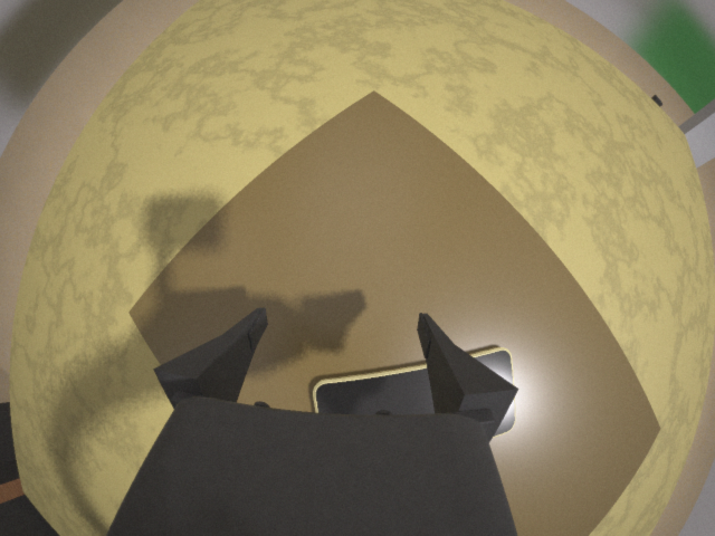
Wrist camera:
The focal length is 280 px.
The camera sees the spot at pixel x=242, y=207 at a depth of 20.2 centimetres.
Of the spot at pixel x=231, y=499 and the spot at pixel x=432, y=56, the camera is farther from the spot at pixel x=432, y=56.
In the real scene, the spot at pixel x=86, y=290 and the spot at pixel x=242, y=207 are separated by 19.0 centimetres, point to point.
Seen from the camera, the spot at pixel x=86, y=290 lies at a depth of 18.5 centimetres.
From the spot at pixel x=172, y=300 to the spot at pixel x=231, y=499 it is 19.0 centimetres.
The camera sees the spot at pixel x=172, y=300 at a depth of 18.6 centimetres.
Seen from the camera, the spot at pixel x=58, y=285 lies at a depth of 18.4 centimetres.
The z-distance from the camera to the spot at pixel x=378, y=247 is 19.8 centimetres.
